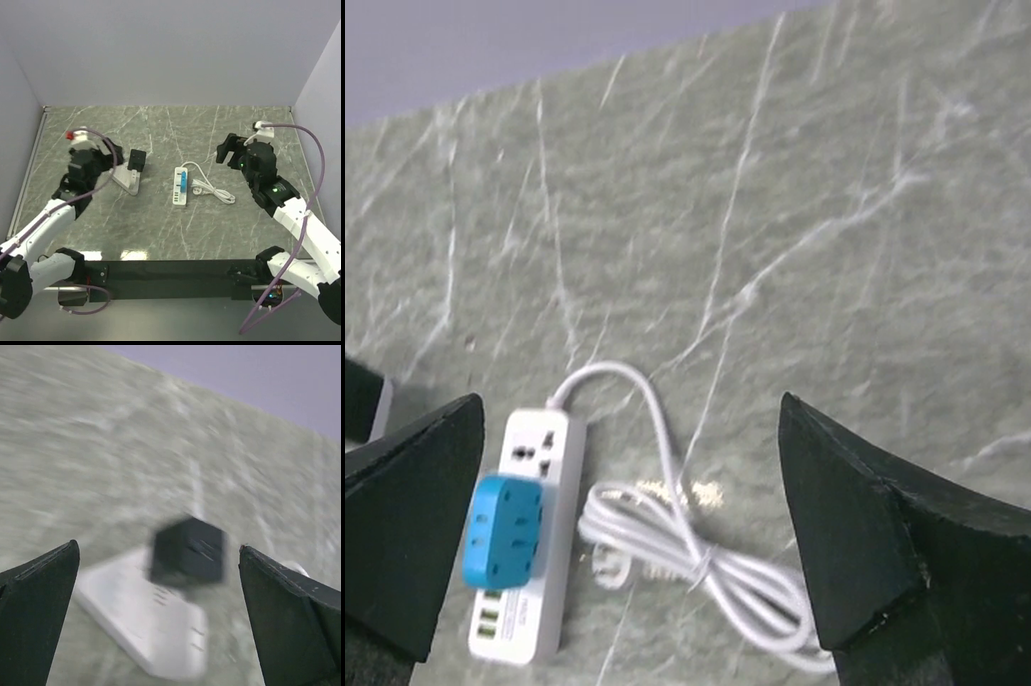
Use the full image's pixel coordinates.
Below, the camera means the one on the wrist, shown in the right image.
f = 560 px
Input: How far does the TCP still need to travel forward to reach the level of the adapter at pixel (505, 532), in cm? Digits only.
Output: 4.0
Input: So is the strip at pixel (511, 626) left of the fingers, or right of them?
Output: left
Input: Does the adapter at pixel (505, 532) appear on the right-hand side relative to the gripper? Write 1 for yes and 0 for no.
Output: 0
